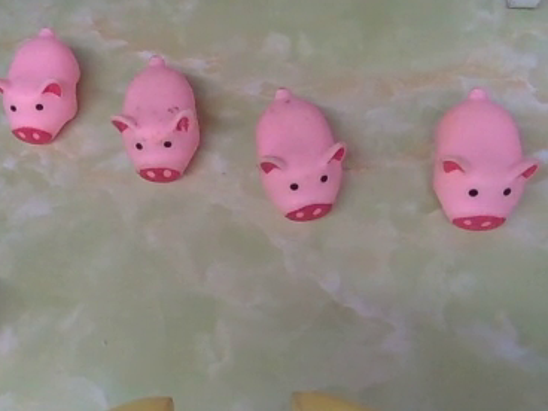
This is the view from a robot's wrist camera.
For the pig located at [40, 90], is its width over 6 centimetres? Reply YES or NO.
NO
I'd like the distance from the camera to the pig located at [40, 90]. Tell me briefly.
Roughly 24.1 centimetres from the viewpoint.
